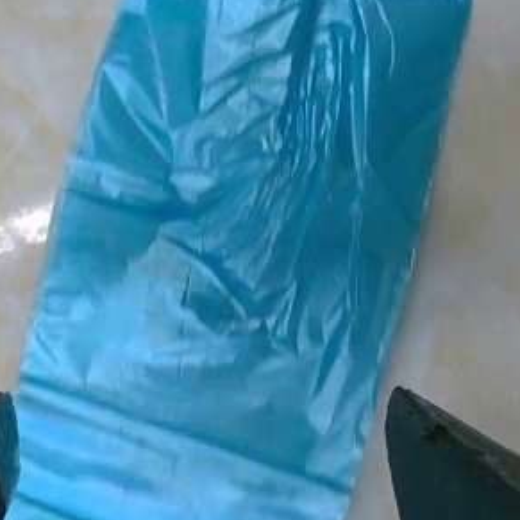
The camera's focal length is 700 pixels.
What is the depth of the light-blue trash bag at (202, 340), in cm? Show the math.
Real size ~ 11.3 cm
Endpoints: (37, 303), (380, 381)
Size in pixels = sqrt((380 - 37)**2 + (381 - 303)**2) = 352 px
Distance from the camera = focal length * real size / size in pixels = 700 * 11.3 / 352 = 22.5 cm
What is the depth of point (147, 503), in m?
0.239
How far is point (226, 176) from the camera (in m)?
0.210
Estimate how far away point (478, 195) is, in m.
0.206
